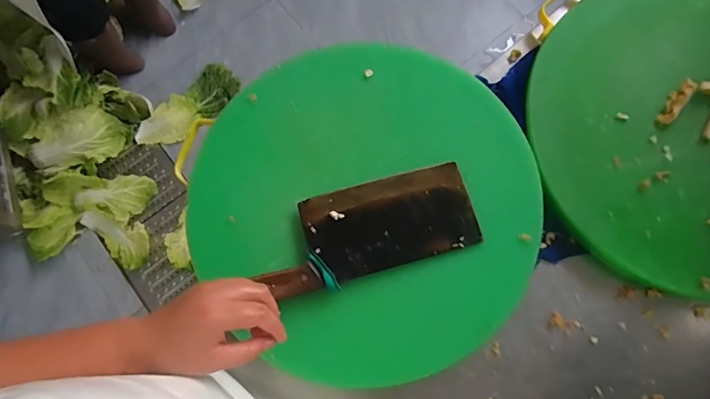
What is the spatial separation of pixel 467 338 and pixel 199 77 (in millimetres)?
1418

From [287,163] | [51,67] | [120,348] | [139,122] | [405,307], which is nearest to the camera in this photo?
[120,348]

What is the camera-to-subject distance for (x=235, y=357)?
371 millimetres

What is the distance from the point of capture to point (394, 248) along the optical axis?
0.503 m

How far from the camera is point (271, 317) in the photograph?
38.4cm

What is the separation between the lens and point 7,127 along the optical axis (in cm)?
135.7

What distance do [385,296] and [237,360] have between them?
0.179m

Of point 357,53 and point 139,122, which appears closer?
point 357,53

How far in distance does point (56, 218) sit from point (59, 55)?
1.631 feet

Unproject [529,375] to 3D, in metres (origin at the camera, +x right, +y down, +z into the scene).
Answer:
(0.199, 0.200, 0.511)

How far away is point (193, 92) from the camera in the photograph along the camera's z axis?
5.145ft

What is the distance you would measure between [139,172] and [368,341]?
4.034 ft

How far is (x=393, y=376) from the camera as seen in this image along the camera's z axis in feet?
1.558

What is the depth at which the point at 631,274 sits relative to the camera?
0.511 m

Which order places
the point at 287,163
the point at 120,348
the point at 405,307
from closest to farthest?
the point at 120,348 < the point at 405,307 < the point at 287,163

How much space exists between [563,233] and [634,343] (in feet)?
0.477

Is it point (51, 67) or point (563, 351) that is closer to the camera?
point (563, 351)

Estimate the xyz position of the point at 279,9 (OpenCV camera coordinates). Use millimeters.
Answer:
(-289, -725, 1714)

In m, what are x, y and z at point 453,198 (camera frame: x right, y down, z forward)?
(0.113, -0.001, 0.518)

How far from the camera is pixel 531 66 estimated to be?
0.578 metres

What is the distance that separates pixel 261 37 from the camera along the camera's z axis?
1709mm

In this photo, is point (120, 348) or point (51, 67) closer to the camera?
point (120, 348)

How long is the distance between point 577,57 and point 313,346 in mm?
479
